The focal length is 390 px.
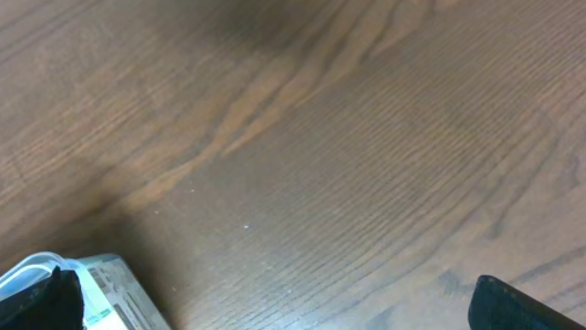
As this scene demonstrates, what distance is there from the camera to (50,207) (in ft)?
1.135

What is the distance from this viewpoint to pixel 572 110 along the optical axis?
0.325 metres

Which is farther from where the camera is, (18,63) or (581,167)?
(18,63)

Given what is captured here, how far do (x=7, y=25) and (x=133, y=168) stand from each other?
193 mm

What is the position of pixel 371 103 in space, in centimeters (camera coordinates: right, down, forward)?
(6.6, -5.2, 33.6)

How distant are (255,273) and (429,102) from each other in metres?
0.205

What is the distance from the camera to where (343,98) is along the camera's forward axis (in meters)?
0.337

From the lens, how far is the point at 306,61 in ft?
1.122

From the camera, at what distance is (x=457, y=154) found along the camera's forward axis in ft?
1.075

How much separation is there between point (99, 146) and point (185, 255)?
0.126 metres

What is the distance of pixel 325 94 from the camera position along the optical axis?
1.111 ft

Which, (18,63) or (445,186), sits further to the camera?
(18,63)

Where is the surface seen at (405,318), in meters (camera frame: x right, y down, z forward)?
(0.090, 0.124, 0.320)

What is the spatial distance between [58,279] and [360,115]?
0.924ft

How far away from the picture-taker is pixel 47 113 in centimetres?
35.3

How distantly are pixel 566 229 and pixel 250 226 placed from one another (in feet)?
0.829

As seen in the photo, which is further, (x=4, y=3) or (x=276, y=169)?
(x=4, y=3)

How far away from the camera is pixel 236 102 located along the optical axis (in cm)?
34.3

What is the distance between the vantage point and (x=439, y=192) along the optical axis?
32.6cm

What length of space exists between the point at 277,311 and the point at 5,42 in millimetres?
358

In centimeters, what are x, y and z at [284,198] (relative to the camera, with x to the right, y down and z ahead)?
(-0.7, 2.9, 33.4)
